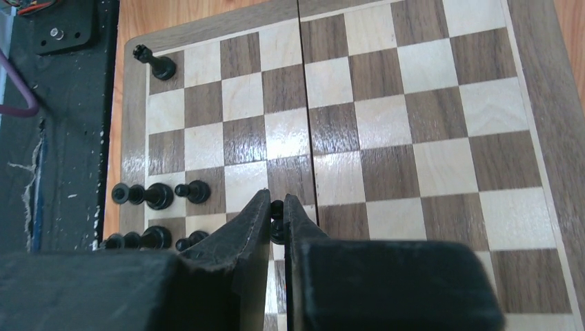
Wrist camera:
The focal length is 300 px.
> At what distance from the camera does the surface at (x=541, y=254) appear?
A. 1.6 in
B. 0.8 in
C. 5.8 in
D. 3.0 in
C.
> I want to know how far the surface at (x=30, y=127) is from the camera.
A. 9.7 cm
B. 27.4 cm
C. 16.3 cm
B.
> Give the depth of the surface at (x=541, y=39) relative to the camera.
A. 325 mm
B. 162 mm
B.
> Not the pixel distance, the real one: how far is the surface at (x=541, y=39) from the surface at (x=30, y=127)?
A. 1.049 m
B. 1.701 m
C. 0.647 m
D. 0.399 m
D.
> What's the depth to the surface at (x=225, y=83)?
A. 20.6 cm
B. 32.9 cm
A.
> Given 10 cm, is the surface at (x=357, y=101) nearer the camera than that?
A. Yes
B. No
B.
